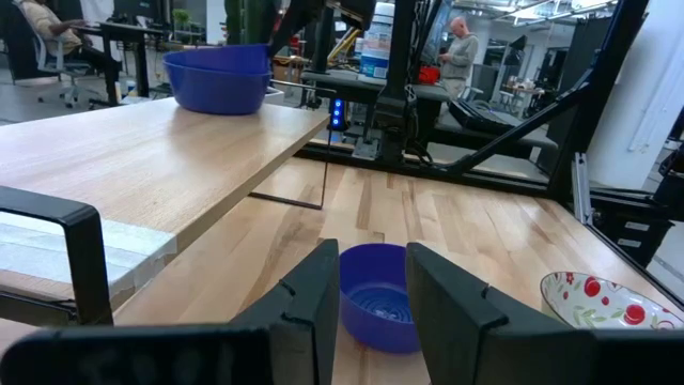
Operator: What's the distance from the claw tips to the patterned bowl at (594, 304)?
a. 33.0 cm
b. 16.1 cm
Robot: a.
Operator: Quick one: is the blue bowl at (238, 59) leftward of the tool tip?
a. No
b. Yes
Robot: b.
Operator: Seen from my wrist camera, is the blue bowl at (238, 59) above or below my line, and how far?
a. 6.8 cm down
b. 6.8 cm up
Robot: b.
Operator: How far is the blue bowl at (238, 59) from where the picture was taken?
a. 18.1 cm
b. 39.1 cm
Robot: b.
